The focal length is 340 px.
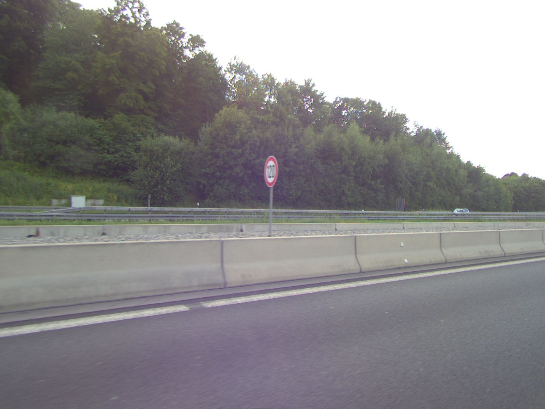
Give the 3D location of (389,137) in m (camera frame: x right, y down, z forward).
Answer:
(23.28, -12.84, 67.53)

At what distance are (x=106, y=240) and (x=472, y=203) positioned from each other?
88208 mm

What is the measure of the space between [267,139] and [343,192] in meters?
17.0

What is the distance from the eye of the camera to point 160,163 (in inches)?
1417

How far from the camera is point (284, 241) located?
23.4 ft

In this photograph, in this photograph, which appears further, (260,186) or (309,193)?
(309,193)

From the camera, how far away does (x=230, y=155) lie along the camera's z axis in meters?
41.7

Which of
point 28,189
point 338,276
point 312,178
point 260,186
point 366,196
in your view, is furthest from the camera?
point 366,196

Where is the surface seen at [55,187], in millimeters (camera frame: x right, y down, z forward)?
(-21936, -1604, 33250)

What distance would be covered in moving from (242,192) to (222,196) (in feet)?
8.26

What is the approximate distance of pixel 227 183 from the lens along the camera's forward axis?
139 feet

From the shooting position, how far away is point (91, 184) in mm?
35749

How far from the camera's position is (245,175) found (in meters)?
42.2

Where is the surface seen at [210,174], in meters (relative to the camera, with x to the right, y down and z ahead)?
(-7.74, -3.63, 41.81)

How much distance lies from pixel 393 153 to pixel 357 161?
26.6 feet

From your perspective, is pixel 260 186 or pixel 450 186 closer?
pixel 260 186

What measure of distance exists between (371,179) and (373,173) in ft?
12.6

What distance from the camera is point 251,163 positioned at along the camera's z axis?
41.9m

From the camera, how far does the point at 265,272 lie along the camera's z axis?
6632 millimetres

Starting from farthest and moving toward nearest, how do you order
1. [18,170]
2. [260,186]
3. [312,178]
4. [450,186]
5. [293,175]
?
[450,186] > [312,178] > [293,175] > [260,186] > [18,170]

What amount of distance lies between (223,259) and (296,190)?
41.6 metres

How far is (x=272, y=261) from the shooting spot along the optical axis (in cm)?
690

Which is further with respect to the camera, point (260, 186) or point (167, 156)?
point (260, 186)
